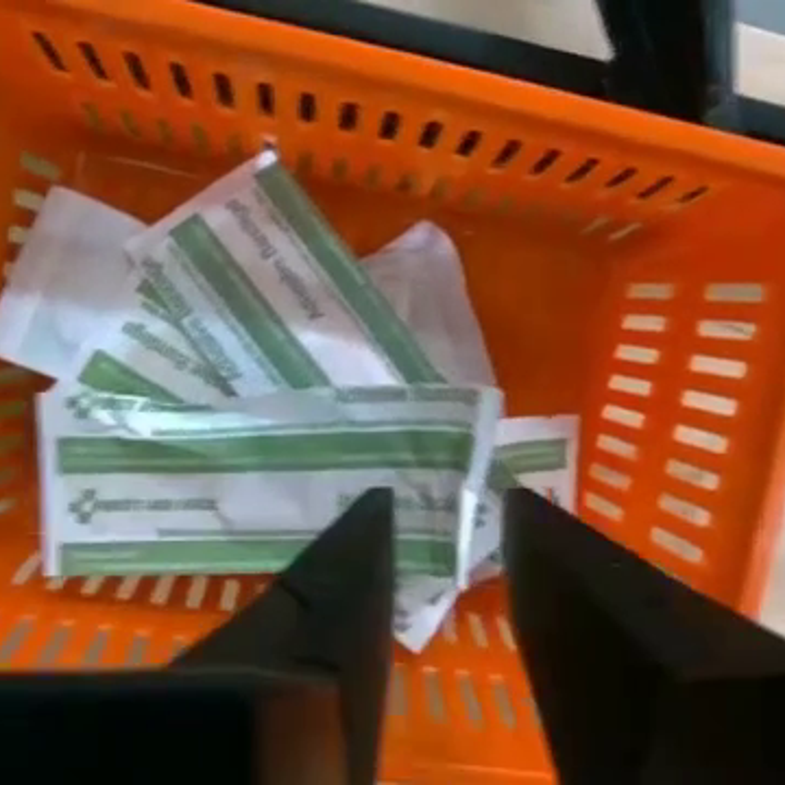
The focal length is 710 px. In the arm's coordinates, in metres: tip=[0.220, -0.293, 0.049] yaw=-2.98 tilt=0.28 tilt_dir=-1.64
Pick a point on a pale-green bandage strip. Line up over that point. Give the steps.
Pale-green bandage strip: at (258, 480)
Where the gripper would land: (441, 485)
Offset right in the image ≈ -0.034 m
Offset up in the image ≈ -0.001 m
Image right, in the arm's axes = (cos(yaw), sin(yaw)) = (cos(-2.98), sin(-2.98)) = (-0.987, -0.161)
Image up, in the arm's axes = (-sin(yaw), cos(yaw)) = (0.161, -0.987)
Move = offset right × image right + offset up × image up = -0.034 × (-0.987, -0.161) + (-0.001) × (0.161, -0.987) = (0.033, 0.006) m
Target = tip + move = (0.220, -0.293) + (0.033, 0.006) = (0.253, -0.287) m
Distance to move = √(0.033² + 0.006²) = 0.034 m
Lined up to begin with (within 0.02 m)? 0.034 ≥ 0.02, so no
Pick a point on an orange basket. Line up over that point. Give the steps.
Orange basket: at (707, 328)
Where the gripper would land: (441, 485)
Offset right in the image ≈ 0.053 m
Offset up in the image ≈ 0.028 m
Image right, in the arm's axes = (cos(yaw), sin(yaw)) = (cos(-2.98), sin(-2.98)) = (-0.987, -0.161)
Image up, in the arm's axes = (-sin(yaw), cos(yaw)) = (0.161, -0.987)
Move = offset right × image right + offset up × image up = 0.053 × (-0.987, -0.161) + 0.028 × (0.161, -0.987) = (-0.048, -0.036) m
Target = tip + move = (0.220, -0.293) + (-0.048, -0.036) = (0.172, -0.329) m
Distance to move = √((-0.048)² + (-0.036)²) = 0.060 m
Lined up to begin with (within 0.02 m)? 0.060 ≥ 0.02, so no
